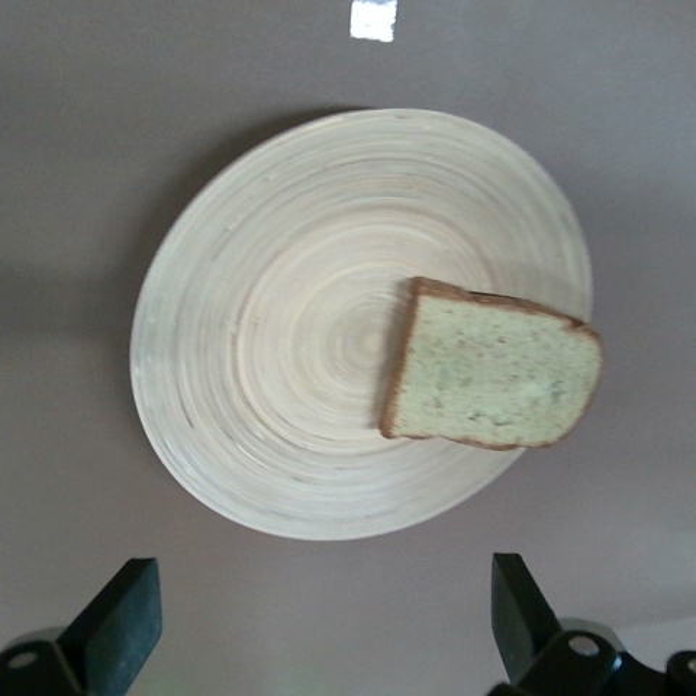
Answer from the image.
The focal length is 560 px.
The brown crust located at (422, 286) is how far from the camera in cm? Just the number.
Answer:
35.9
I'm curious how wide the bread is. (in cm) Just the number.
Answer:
14.2
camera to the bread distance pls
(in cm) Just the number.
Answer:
38.7
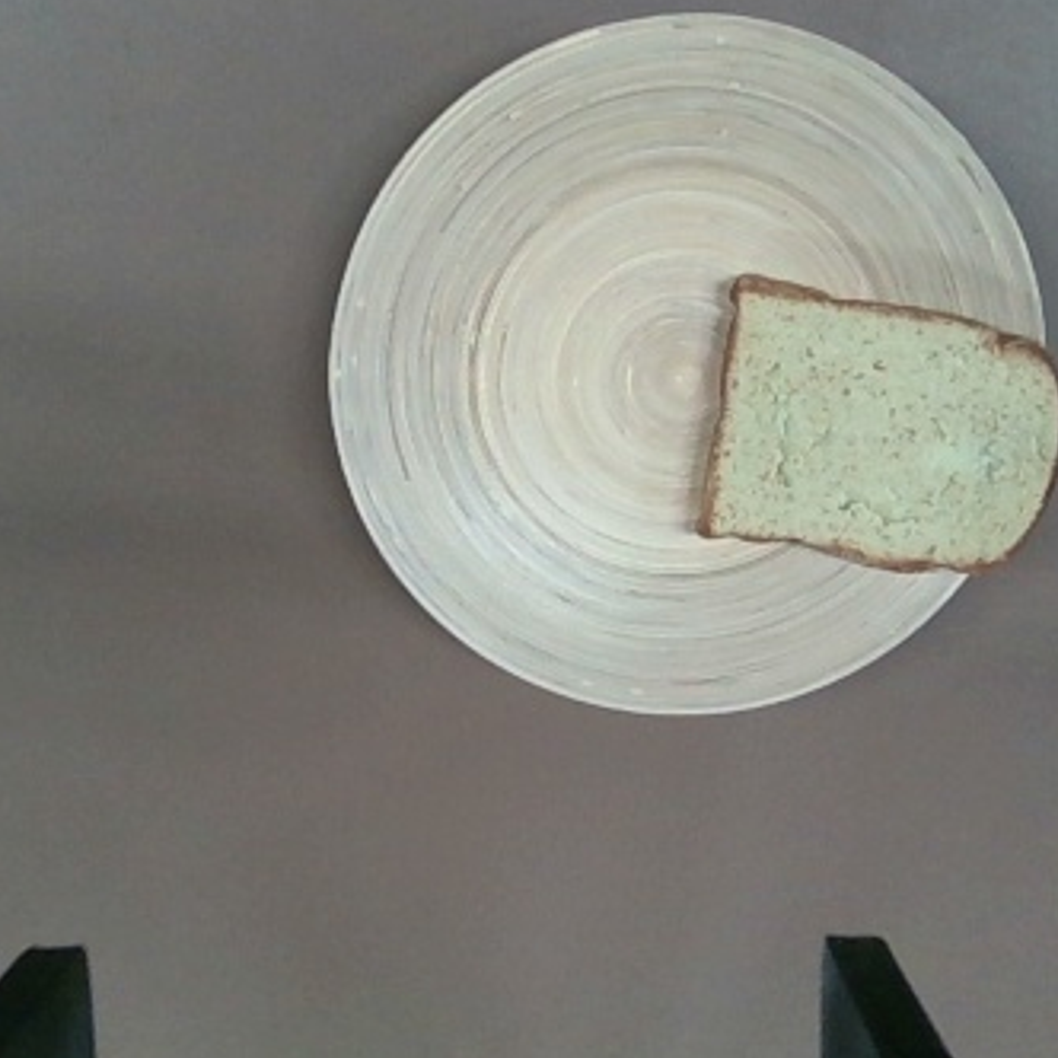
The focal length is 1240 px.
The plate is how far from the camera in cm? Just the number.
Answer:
53.5
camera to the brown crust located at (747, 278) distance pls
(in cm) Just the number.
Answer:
52.7
